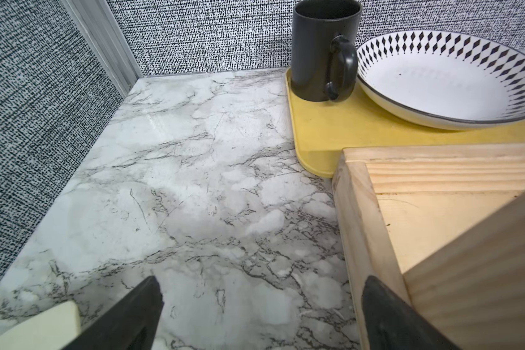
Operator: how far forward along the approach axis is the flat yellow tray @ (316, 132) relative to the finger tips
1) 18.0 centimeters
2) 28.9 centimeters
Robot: 1) 18.0 centimeters
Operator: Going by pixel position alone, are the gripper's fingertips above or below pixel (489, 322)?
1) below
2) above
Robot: 2) above
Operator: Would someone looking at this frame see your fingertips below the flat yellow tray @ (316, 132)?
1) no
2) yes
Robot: 2) yes
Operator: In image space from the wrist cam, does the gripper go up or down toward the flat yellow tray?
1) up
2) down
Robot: 1) up
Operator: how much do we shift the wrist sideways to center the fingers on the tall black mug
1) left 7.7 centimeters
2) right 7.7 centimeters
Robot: 2) right 7.7 centimeters
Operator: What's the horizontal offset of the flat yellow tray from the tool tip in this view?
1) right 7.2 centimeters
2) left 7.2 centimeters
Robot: 1) right 7.2 centimeters
